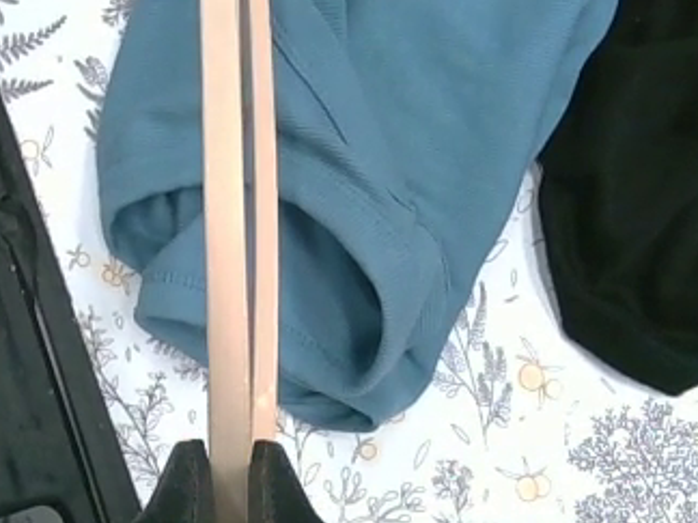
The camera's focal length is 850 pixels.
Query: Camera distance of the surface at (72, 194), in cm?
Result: 35.1
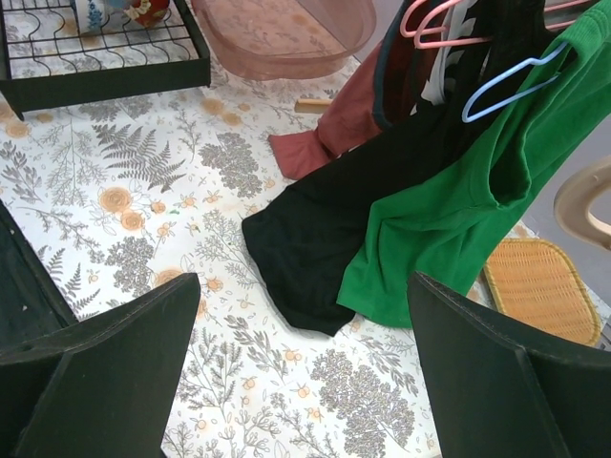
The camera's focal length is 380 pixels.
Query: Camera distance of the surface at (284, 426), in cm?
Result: 44.3
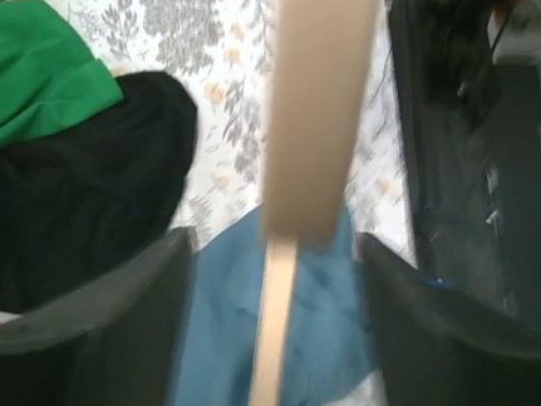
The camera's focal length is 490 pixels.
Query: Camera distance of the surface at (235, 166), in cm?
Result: 46.0
